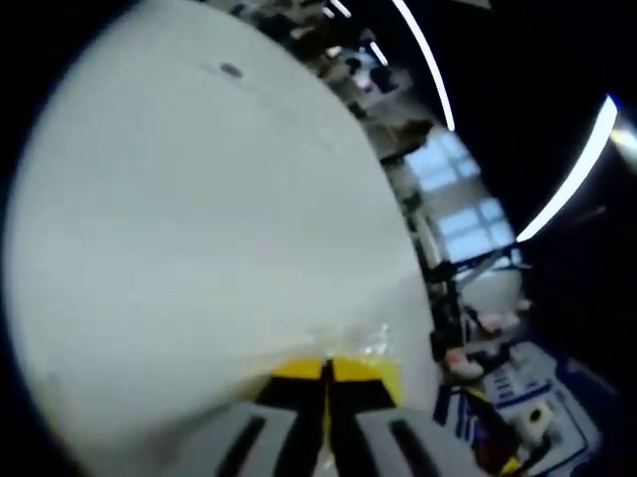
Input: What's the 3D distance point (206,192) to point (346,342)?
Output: About 16.6 cm.
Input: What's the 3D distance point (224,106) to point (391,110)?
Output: About 573.5 cm.
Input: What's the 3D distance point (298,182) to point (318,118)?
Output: About 25.0 cm.
